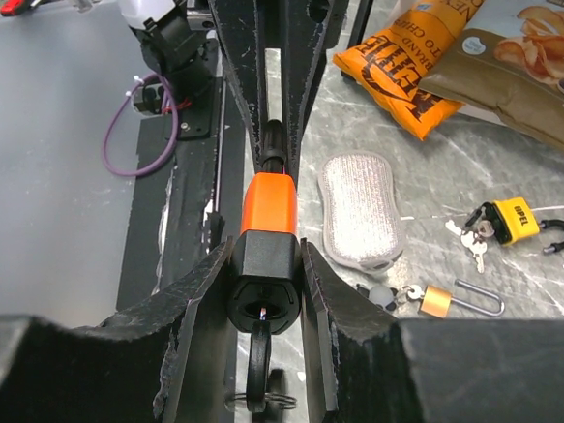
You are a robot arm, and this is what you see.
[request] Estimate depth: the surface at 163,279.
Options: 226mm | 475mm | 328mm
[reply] 475mm
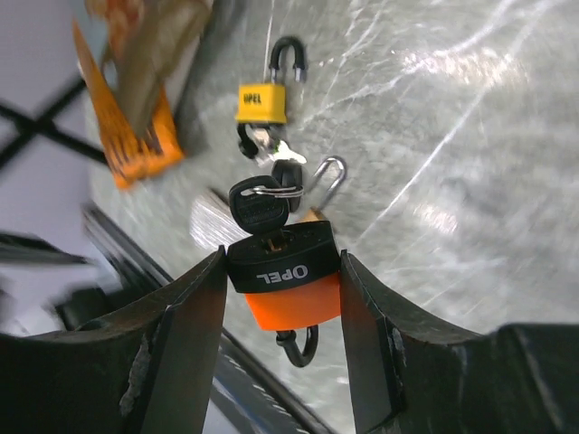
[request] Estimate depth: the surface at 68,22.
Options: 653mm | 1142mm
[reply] 653mm
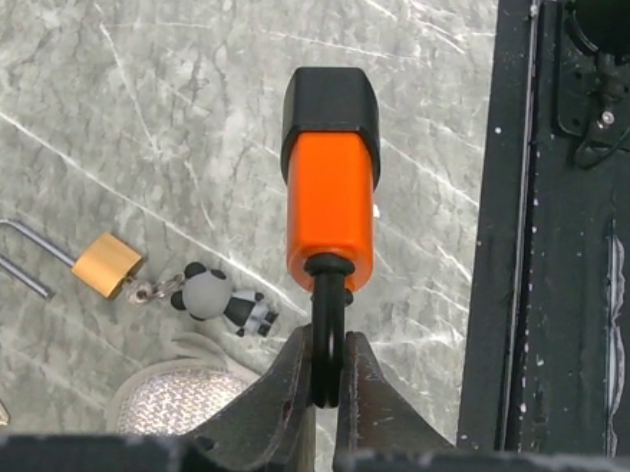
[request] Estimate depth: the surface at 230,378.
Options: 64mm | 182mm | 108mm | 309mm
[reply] 309mm
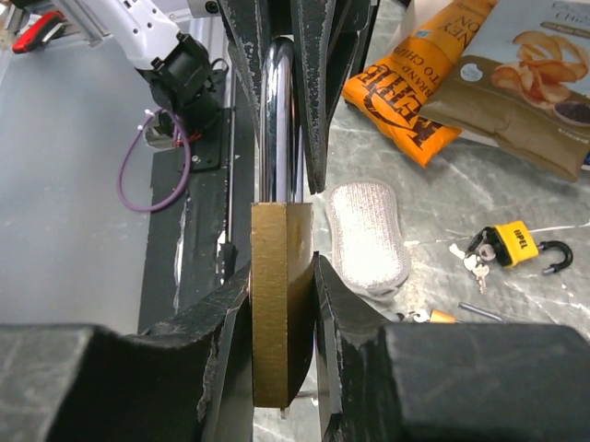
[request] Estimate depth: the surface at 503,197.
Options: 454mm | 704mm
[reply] 454mm
